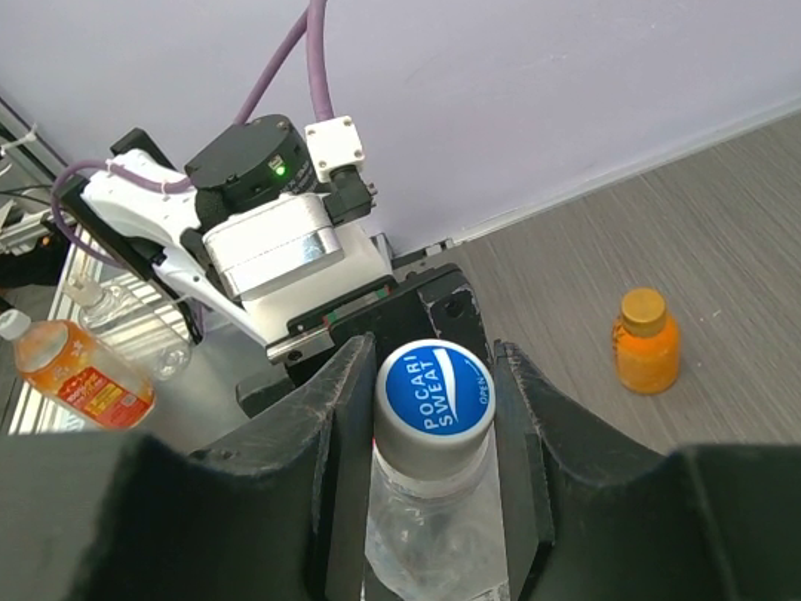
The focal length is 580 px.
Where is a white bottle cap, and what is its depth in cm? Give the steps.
Location: (435, 393)
Opposite edges: (435, 340), (435, 478)
Span in the image = 478 - 340 = 138 px
Actual span ≈ 3.2 cm
Distance from the camera = focal length × actual span / span in the image = 580 × 3.2 / 138 = 13.4 cm
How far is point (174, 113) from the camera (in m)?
0.65
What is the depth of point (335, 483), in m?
0.09
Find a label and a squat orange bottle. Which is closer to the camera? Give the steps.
Label: pixel (92, 393), depth ≈ 68.3 cm
Squat orange bottle: pixel (645, 339), depth ≈ 52.5 cm
Comparison: 52.5 < 68.3
Closer: squat orange bottle
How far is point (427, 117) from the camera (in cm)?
73.4
